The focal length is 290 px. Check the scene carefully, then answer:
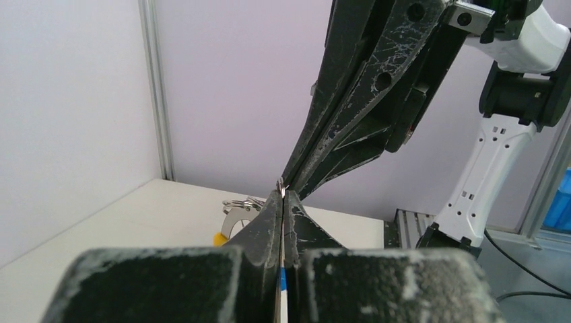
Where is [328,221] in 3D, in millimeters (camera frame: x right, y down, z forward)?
(102, 145, 738)

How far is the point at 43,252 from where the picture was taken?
0.59 metres

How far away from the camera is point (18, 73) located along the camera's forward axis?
0.53 meters

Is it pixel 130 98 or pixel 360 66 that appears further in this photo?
pixel 130 98

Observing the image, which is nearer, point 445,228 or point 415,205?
point 445,228

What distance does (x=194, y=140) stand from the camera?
901 mm

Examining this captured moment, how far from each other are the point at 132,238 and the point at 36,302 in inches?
7.48

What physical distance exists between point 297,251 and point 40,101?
71.4 cm

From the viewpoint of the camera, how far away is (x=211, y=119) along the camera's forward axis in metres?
0.86

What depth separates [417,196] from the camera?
2.527 feet

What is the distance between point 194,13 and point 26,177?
21.26 inches

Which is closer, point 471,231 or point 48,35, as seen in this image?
point 471,231

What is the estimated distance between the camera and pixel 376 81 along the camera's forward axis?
144 millimetres

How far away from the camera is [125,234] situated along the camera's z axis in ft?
2.14

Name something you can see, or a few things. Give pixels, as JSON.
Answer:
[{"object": "keyring", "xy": [232, 222]}]

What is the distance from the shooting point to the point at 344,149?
0.594ft

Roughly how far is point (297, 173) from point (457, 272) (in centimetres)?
12.6

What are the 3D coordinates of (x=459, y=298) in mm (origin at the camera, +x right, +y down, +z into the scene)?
(18, 14, 30)
